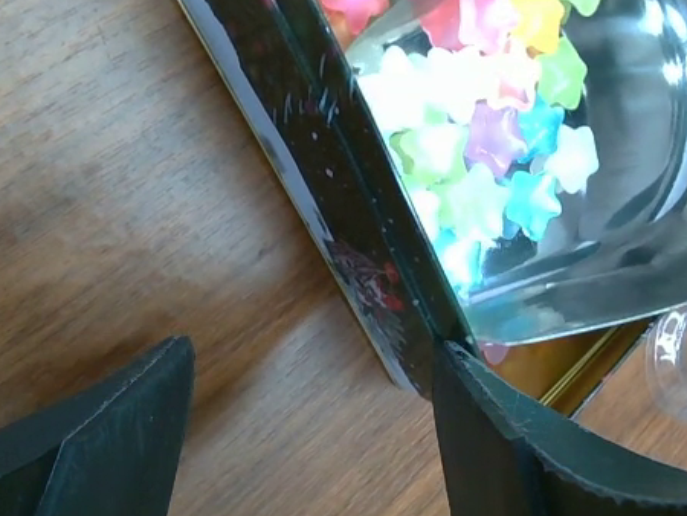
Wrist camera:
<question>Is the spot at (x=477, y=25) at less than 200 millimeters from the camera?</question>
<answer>Yes</answer>
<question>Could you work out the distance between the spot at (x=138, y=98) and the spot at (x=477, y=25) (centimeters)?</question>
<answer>The distance is about 9.5 centimeters.</answer>
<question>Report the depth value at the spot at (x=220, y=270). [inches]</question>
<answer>Roughly 6.5 inches.</answer>
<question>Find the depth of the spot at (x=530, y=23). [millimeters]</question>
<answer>Around 172 millimeters.</answer>
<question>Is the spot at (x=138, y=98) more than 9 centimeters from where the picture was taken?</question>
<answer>Yes</answer>
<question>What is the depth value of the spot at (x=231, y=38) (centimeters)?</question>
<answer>It's 14.0 centimeters away.</answer>
